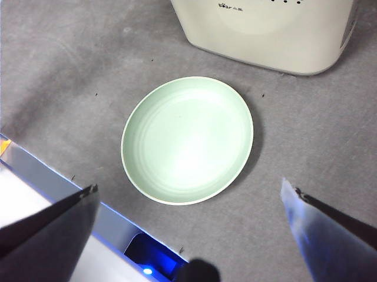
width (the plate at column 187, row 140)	0.197 meters
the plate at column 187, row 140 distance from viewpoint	0.395 meters
